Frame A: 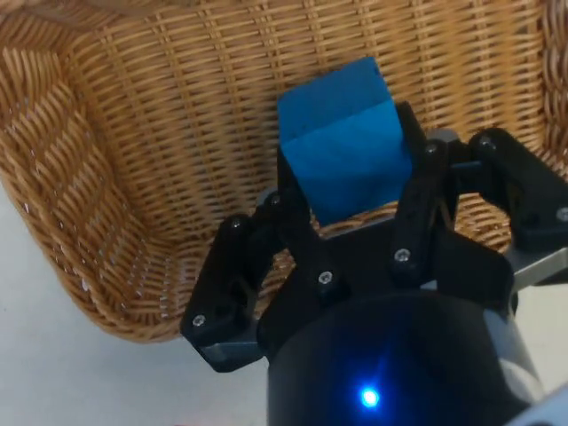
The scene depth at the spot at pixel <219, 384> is 41.9 cm.
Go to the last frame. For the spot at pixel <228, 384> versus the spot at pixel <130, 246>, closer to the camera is the spot at pixel <130, 246>.
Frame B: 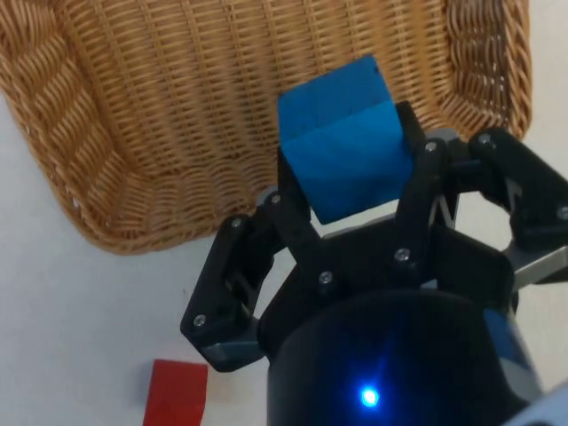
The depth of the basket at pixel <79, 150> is 34.8 cm.
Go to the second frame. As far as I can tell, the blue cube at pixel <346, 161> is 19.9 cm from the camera.
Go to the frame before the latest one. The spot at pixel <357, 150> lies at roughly 19.8 cm from the camera.
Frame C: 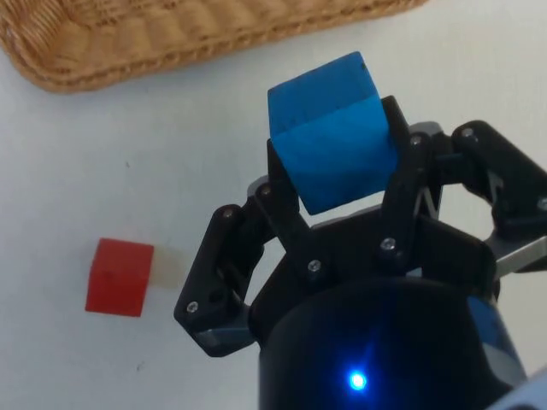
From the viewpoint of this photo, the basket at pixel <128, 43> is 36.3 cm away.
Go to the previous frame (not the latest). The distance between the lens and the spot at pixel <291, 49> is 35.2 cm.
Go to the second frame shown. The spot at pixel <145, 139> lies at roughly 37.7 cm from the camera.
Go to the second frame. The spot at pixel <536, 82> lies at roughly 38.4 cm from the camera.
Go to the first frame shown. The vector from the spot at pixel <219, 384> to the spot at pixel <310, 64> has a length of 25.9 cm.
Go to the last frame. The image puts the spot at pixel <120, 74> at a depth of 35.0 cm.
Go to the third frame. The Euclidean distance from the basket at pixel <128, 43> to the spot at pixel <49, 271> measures 25.4 cm.
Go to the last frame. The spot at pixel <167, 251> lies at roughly 50.8 cm from the camera.
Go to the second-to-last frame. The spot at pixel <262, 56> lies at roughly 35.3 cm from the camera.
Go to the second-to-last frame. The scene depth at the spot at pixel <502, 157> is 17.2 cm.
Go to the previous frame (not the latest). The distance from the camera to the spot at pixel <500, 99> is 32.8 cm.
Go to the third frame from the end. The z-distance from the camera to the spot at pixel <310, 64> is 27.7 cm.
